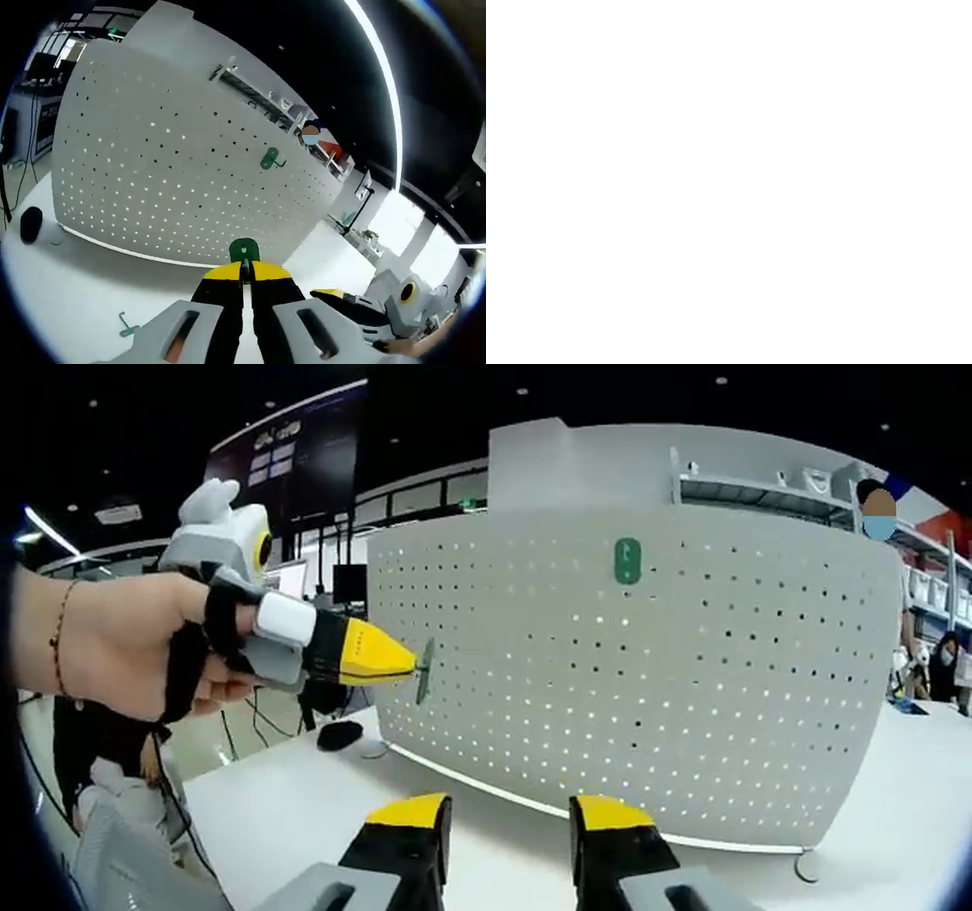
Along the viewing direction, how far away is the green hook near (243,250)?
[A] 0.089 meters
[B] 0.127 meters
[B]
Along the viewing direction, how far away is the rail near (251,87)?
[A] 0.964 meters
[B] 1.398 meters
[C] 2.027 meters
[C]
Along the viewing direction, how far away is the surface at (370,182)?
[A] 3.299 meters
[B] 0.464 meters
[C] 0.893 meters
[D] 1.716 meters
[D]
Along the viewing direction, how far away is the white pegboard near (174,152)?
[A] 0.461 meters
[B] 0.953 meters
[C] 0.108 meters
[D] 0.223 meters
[D]
